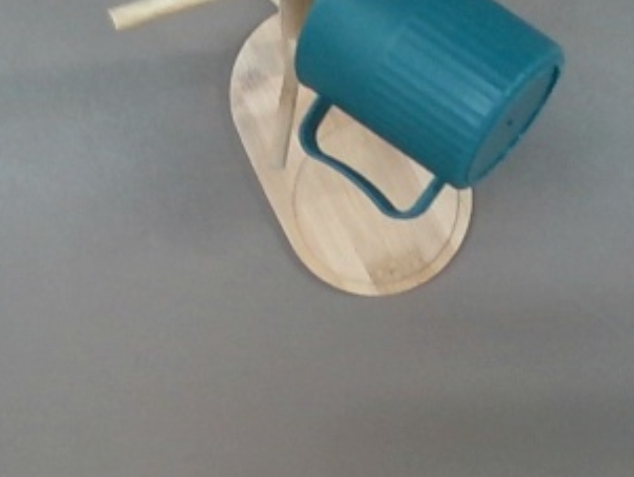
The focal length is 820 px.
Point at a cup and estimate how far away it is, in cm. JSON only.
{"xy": [406, 49], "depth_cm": 34.6}
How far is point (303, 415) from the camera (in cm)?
61.6
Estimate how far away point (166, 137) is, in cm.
59.9
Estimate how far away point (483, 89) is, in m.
0.338
